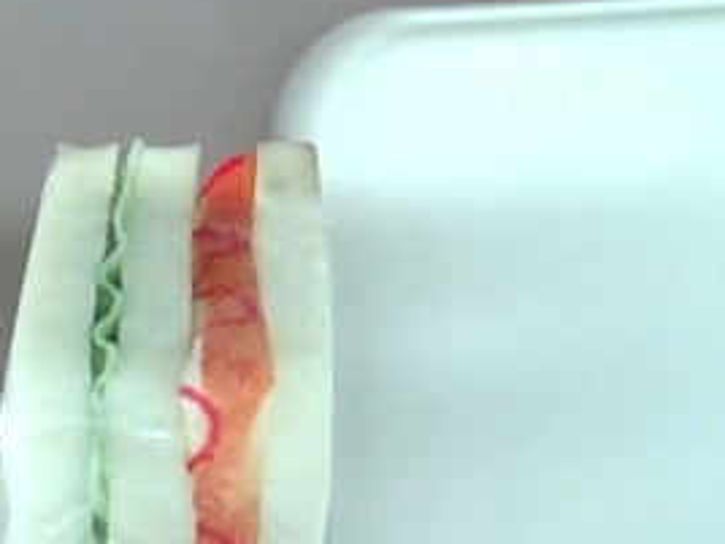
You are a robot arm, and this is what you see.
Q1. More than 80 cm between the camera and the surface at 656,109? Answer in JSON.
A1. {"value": false}

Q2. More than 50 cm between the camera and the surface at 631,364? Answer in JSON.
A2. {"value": false}

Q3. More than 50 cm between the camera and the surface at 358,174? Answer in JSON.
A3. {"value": false}

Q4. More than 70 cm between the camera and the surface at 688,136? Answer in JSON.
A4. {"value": false}

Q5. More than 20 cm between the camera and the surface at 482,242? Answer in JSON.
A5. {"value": true}

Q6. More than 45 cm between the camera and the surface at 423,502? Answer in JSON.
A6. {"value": false}

